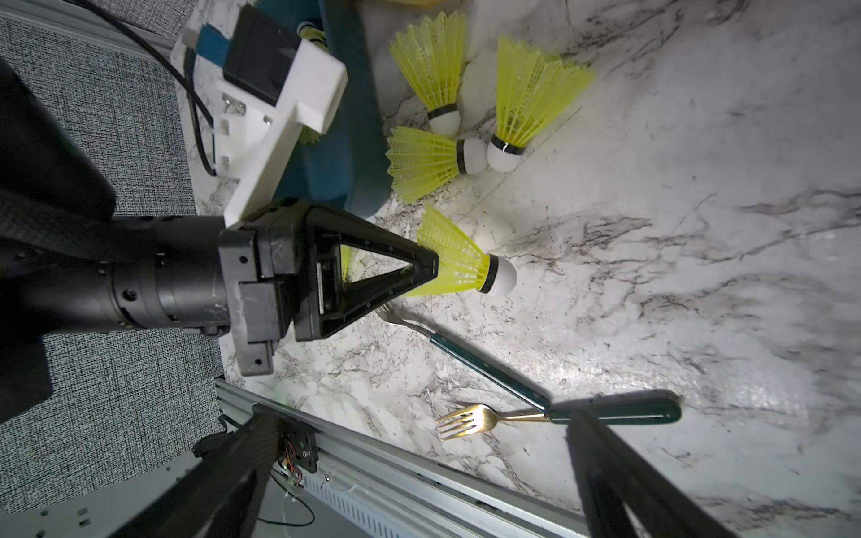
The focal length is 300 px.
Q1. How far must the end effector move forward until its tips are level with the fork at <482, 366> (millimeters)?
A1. roughly 143 mm

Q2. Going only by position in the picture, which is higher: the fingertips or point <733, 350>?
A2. point <733, 350>

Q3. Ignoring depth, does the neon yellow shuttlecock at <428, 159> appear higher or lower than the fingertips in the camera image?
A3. higher

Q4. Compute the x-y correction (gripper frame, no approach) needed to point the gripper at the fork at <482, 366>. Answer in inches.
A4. right by 2 in, then down by 5 in

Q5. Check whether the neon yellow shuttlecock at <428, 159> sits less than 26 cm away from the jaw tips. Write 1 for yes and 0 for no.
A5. 1

